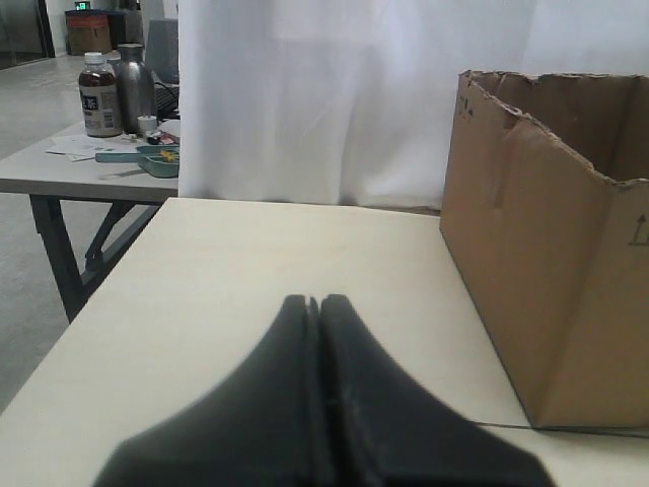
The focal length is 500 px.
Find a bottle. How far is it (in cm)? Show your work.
Position in the image: (100, 94)
Opposite edges: (93, 52), (105, 137)
Span in pixels = √((105 - 93)² + (137 - 52)²) = 86 px
Physical span ≈ 17.1 cm
Depth = focal length · physical span / span in pixels = 500 · 17.1 / 86 = 99.4 cm
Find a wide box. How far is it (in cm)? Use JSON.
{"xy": [548, 265], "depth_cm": 35.5}
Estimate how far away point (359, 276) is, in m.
0.556
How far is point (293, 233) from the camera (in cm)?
64.2
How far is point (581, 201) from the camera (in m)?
0.313
